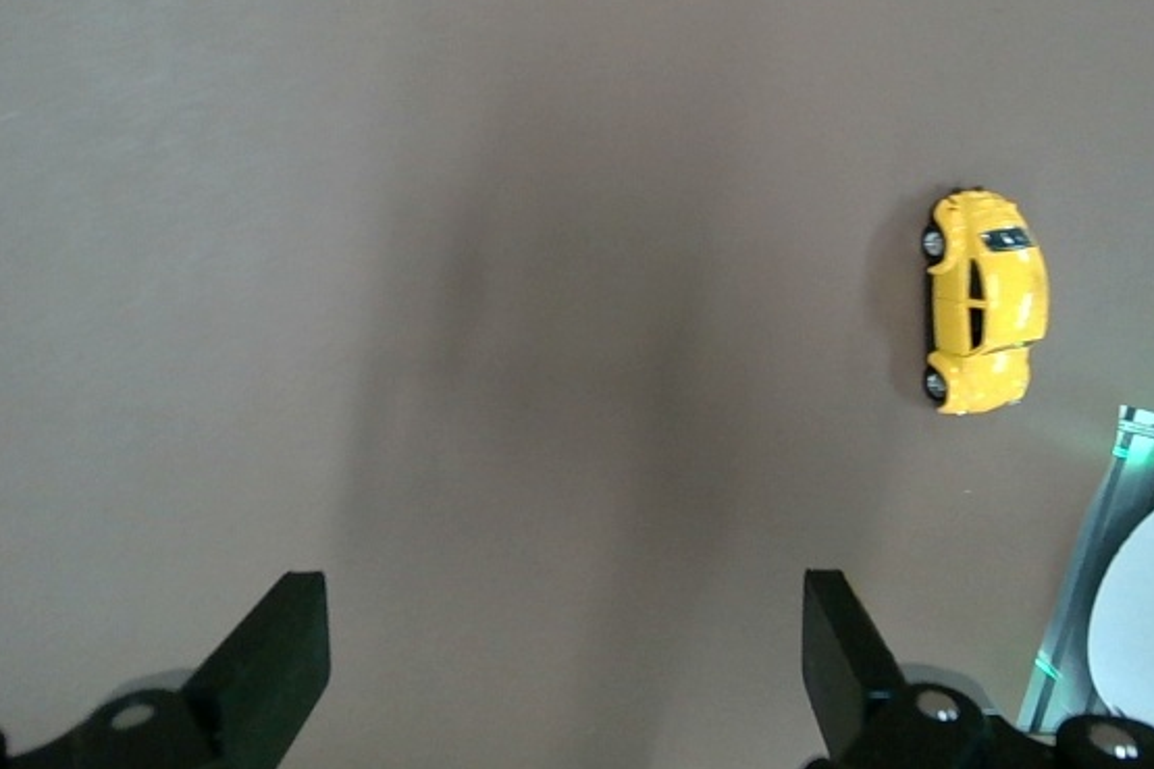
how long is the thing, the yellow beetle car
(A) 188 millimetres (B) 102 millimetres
(B) 102 millimetres
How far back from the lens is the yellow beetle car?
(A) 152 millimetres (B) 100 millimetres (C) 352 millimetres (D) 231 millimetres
(C) 352 millimetres
